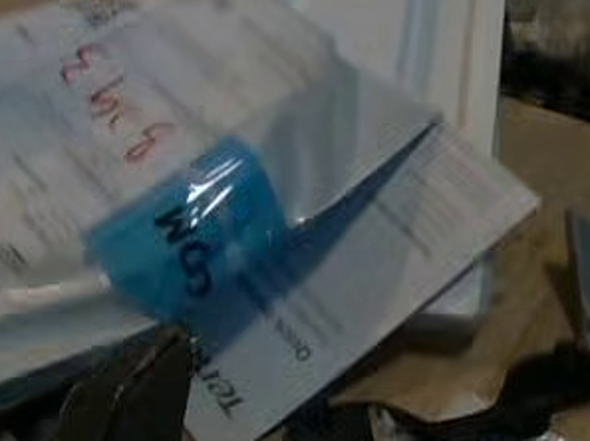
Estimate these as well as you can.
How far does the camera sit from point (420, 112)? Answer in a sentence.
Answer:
Point (420, 112) is at a depth of 29.4 cm.
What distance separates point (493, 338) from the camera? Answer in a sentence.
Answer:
From the lens, point (493, 338) is about 28.0 cm away.
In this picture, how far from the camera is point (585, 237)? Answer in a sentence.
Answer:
The estimated depth of point (585, 237) from the camera is 29.2 cm.
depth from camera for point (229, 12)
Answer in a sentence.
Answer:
Point (229, 12) is at a depth of 29.3 cm.
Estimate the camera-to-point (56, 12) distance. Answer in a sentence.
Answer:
The estimated depth of point (56, 12) from the camera is 28.7 cm.
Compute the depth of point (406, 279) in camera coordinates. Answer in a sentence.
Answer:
The estimated depth of point (406, 279) from the camera is 26.6 cm.
